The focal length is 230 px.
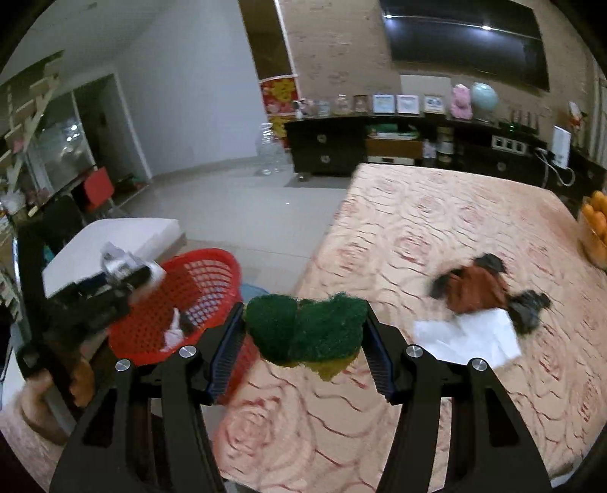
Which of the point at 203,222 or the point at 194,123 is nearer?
the point at 203,222

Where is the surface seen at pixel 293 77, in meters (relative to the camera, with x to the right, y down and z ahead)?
(-0.067, -1.355, 1.481)

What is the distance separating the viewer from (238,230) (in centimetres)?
130.2

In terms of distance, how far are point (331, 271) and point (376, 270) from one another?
0.212 ft

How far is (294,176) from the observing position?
5.666 feet

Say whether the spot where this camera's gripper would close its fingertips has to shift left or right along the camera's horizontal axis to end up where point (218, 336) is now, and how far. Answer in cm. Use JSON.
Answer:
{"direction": "left", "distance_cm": 3.4}

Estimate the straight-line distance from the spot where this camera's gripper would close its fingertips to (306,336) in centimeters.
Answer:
4.2

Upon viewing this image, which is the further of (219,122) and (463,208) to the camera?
(219,122)

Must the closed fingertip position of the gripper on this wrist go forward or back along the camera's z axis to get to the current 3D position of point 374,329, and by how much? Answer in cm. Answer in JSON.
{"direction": "back", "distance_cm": 4.0}

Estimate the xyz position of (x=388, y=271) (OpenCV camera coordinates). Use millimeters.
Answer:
(123, 30, 314)

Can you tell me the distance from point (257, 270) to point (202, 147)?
2.06 meters

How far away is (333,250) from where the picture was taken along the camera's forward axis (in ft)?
1.22

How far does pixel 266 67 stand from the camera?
4.855ft

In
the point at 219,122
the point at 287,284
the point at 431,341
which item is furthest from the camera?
the point at 219,122

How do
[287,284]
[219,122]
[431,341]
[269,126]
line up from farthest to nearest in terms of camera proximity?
[219,122] → [269,126] → [287,284] → [431,341]

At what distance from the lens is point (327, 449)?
0.15 metres

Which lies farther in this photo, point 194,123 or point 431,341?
point 194,123

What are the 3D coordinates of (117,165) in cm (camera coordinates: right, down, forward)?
(-342.9, -157.8, 314.9)

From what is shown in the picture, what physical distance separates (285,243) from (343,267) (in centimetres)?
78.9

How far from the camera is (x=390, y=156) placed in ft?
4.21

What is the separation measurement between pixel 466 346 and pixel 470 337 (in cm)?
1.7

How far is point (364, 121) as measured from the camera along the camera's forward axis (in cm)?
119.0

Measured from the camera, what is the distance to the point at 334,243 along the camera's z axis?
0.39 metres

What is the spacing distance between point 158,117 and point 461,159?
3.21 meters

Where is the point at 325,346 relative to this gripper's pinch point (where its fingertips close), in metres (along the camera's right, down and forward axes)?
(0.008, 0.000, -0.047)

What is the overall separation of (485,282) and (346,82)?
5.738 ft

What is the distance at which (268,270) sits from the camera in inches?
38.96
